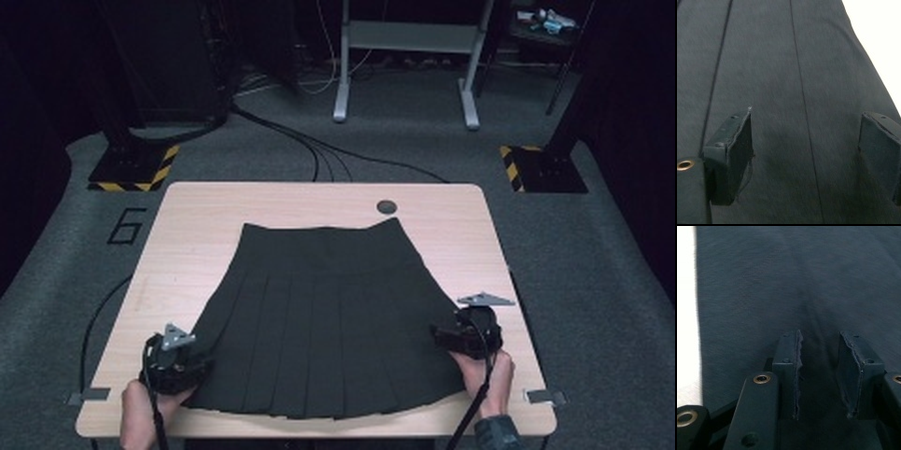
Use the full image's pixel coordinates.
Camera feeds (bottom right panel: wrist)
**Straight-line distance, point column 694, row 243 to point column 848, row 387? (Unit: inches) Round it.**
6 in.

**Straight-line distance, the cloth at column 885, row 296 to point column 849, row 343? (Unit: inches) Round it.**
2 in.

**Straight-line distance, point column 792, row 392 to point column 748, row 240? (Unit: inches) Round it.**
5 in.

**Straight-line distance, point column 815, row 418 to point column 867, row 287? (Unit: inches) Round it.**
3 in.

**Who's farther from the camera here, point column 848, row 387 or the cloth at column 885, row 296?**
The cloth at column 885, row 296.

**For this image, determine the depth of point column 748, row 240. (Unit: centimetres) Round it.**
15 cm.

